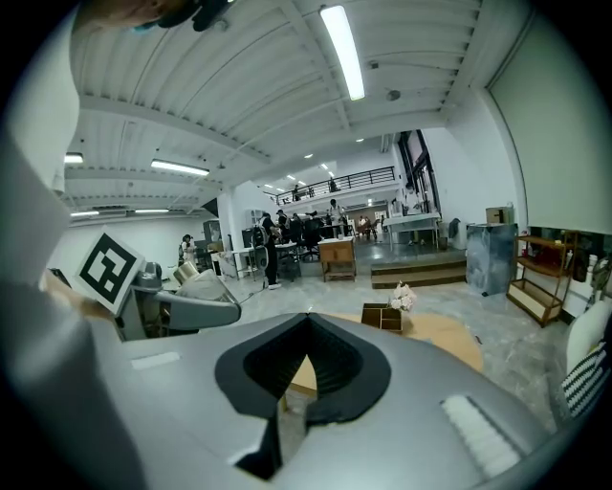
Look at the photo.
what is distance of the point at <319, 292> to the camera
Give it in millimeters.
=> roughly 2190 millimeters
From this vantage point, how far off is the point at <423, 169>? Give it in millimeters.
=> roughly 3398 millimeters
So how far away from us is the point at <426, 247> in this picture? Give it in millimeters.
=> roughly 2456 millimeters
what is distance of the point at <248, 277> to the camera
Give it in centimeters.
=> roughly 368.0 centimeters
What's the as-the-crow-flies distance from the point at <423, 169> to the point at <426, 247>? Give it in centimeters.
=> roughly 272.4 centimeters
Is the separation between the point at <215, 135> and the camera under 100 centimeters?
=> nope
